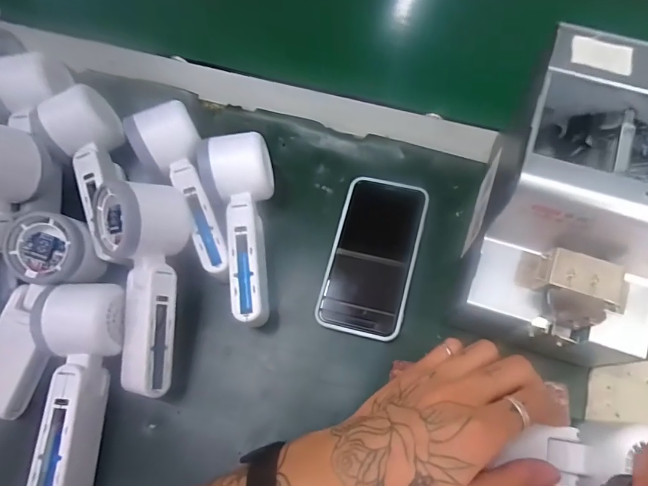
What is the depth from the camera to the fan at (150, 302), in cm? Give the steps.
Edges: (146, 183), (125, 391)
True size parallel to the image plane ≈ 16.3 cm
Size in the image = √((146 - 125)² + (391 - 183)²) = 209 px
Focal length ≈ 410 px
Depth = focal length · true size / size in the image = 410 · 16.3 / 209 = 32.0 cm
